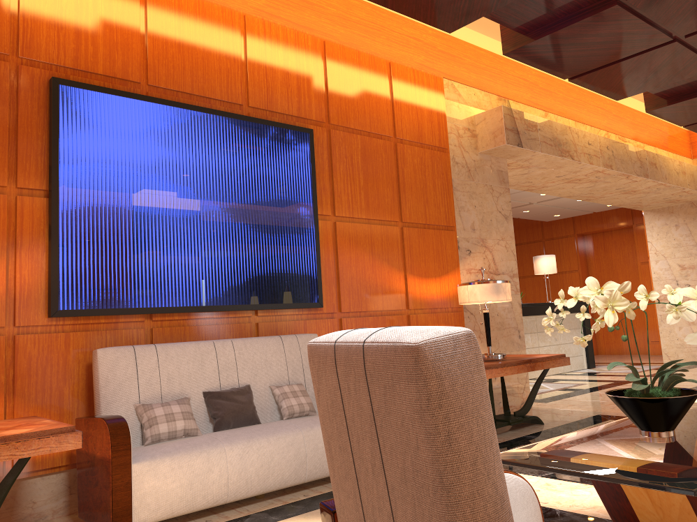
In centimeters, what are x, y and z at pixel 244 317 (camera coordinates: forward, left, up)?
(449, 75, -40)

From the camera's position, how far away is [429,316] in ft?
18.8

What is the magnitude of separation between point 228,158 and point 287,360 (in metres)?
1.51

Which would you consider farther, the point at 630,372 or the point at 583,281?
the point at 583,281

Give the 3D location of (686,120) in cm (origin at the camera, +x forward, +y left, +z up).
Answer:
(777, -428, 178)

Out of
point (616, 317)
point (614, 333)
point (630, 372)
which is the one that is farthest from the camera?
point (614, 333)

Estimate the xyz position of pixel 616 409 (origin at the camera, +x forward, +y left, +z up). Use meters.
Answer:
(6.10, -2.62, -1.45)

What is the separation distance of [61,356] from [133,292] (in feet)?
1.81

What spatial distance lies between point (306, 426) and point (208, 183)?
5.87ft

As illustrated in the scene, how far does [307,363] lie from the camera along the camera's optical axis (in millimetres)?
4405

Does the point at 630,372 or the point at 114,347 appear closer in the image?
the point at 114,347

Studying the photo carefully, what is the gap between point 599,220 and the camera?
43.9ft

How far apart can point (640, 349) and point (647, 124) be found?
5443mm

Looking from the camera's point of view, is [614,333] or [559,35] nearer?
[559,35]

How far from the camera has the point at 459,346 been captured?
3.15 feet

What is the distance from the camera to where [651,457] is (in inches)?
79.8

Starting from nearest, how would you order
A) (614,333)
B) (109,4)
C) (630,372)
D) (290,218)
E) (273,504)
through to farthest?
(273,504) → (109,4) → (290,218) → (630,372) → (614,333)

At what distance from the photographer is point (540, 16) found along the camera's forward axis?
4.98 m

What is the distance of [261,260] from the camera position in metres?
4.55

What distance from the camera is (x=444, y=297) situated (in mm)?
5915

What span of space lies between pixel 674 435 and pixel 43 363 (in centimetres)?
320

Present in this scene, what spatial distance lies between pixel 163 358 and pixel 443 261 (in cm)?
307

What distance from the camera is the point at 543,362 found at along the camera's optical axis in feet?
17.4
